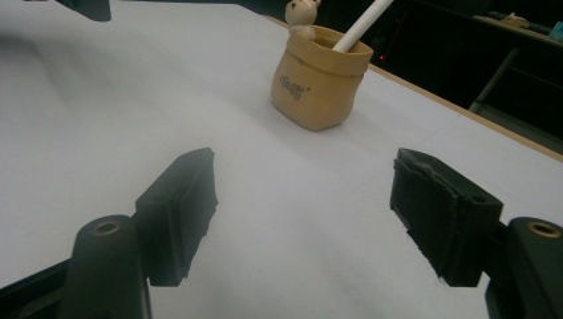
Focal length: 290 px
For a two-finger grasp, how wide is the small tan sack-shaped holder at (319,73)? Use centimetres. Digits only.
7.7
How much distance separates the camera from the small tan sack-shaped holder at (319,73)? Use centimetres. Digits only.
24.4
